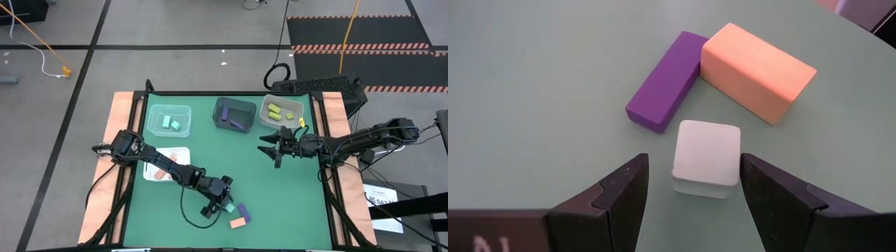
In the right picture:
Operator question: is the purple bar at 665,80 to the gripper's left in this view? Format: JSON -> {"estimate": true}
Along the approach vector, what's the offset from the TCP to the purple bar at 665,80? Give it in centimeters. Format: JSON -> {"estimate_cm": 4.6}
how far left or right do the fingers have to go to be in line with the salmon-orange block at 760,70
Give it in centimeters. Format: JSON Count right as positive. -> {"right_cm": 3.7}
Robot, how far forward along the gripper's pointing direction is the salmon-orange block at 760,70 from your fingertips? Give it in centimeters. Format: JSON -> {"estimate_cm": 3.1}
